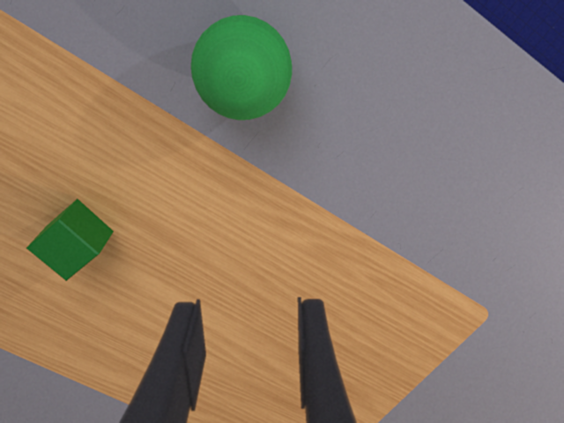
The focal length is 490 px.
* **estimated depth of the cube at pixel (x=70, y=240):** 317 millimetres
* **the point at (x=347, y=174) depth (from camera):** 335 millimetres
* **the ball at pixel (x=241, y=67) camera distance:** 249 millimetres
* **more remote of the point at (x=508, y=248) and the point at (x=12, y=47):** the point at (x=508, y=248)
* **camera range gap the point at (x=484, y=392) over the point at (x=257, y=224):** 74 millimetres
